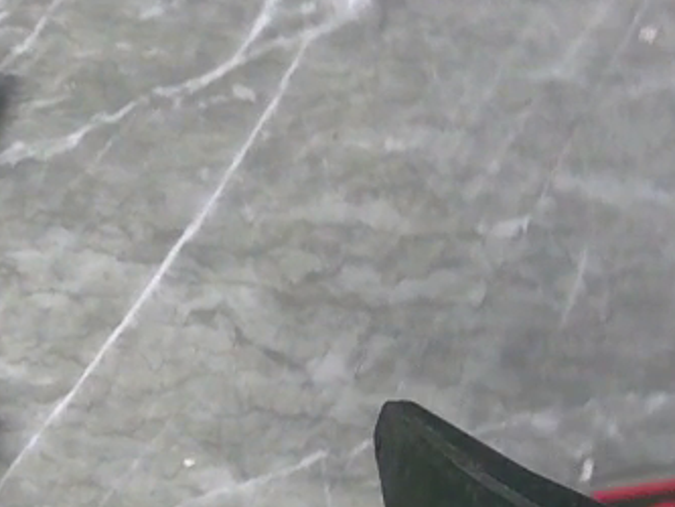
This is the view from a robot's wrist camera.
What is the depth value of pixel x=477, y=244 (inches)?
12.6 inches
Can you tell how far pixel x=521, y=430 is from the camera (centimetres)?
30.5 centimetres
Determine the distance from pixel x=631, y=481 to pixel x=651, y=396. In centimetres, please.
2.9 centimetres
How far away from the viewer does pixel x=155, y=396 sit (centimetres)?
30.3 centimetres
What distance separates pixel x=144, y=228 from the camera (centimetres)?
31.8 centimetres
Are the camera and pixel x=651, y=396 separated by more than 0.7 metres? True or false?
False
